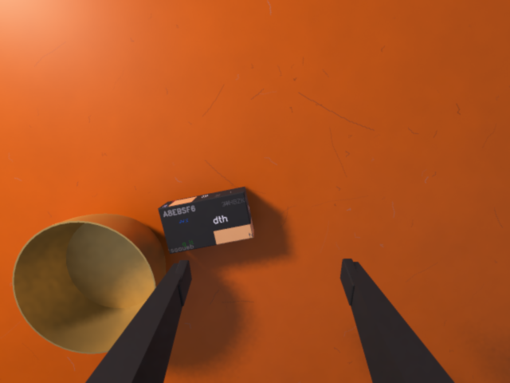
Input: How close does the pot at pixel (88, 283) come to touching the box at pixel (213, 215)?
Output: about 0.008 m
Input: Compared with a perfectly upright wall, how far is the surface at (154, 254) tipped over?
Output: about 6°
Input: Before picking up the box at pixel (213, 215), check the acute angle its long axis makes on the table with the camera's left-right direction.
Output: about 11°
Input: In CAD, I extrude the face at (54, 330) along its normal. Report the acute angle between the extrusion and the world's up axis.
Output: about 88°
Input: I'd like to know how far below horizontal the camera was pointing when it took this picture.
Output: about 80°
